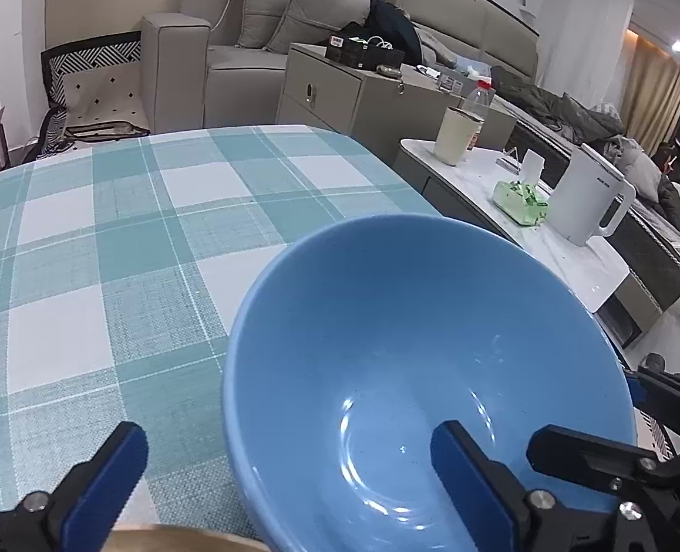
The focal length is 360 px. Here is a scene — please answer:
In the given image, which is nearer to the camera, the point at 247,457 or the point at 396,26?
the point at 247,457

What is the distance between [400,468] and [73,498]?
0.146 meters

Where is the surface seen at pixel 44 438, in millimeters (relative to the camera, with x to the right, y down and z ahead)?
(-158, 84, 130)

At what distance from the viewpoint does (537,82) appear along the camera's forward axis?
279.1 centimetres

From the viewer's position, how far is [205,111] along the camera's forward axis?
47.30 inches

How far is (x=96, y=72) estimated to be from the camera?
134.4 centimetres

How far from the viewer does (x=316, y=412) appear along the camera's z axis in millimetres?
150

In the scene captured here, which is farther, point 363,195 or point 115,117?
point 115,117

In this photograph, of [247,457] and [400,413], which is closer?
[247,457]

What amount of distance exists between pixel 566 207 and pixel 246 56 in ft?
4.383

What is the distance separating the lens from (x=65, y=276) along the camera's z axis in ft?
0.693

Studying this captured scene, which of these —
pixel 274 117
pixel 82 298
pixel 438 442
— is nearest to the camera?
pixel 438 442

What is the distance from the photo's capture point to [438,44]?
1506mm

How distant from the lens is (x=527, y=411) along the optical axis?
15.9cm

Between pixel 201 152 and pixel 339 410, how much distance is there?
341mm

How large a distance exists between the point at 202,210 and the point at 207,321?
0.416 ft

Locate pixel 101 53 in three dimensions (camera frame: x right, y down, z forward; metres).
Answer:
(-1.140, -1.210, 1.287)

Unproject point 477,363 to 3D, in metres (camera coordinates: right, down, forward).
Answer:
(0.075, 0.045, 0.180)

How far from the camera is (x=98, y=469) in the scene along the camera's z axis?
64mm

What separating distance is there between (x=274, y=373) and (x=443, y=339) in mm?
99

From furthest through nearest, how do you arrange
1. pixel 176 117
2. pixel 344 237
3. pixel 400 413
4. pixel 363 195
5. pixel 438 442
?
pixel 176 117
pixel 363 195
pixel 400 413
pixel 344 237
pixel 438 442

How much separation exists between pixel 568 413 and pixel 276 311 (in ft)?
0.482

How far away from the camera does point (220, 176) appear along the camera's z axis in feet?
1.153
